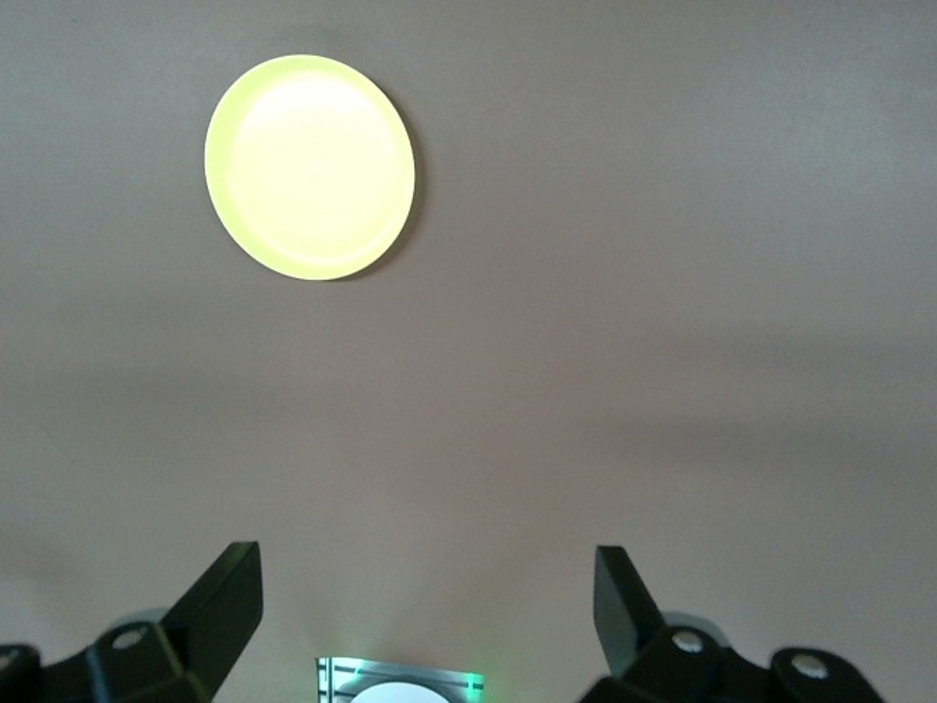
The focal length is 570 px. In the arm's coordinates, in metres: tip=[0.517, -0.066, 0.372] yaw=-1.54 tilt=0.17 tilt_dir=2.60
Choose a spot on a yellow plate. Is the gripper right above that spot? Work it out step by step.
Yellow plate: pixel (309, 167)
Going straight down, the gripper lands at: (493, 314)
Offset right in the image: about -0.161 m
Offset up in the image: about 0.132 m
Image right, in the arm's axes = (cos(yaw), sin(yaw)) = (cos(-1.54), sin(-1.54)) = (0.031, -1.000)
Image up, in the arm's axes = (-sin(yaw), cos(yaw)) = (1.000, 0.031)
Move = offset right * image right + offset up * image up = -0.161 * (0.031, -1.000) + 0.132 * (1.000, 0.031) = (0.127, 0.165) m
New position = tip + move = (0.517, -0.066) + (0.127, 0.165) = (0.644, 0.099) m
Length of the move = sqrt(0.127^2 + 0.165^2) = 0.208 m
Lined up (within 0.02 m)? 0.208 >= 0.02, so no
